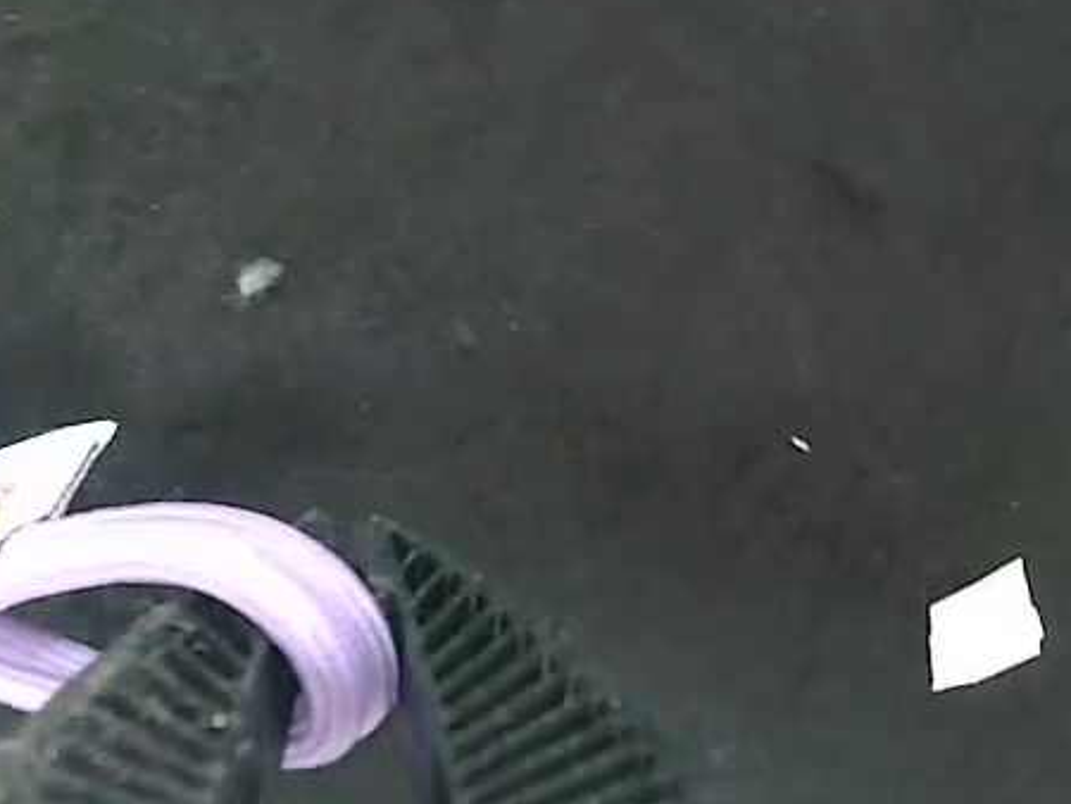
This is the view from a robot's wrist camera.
The small white scrap is approximately 2.3 cm in width.
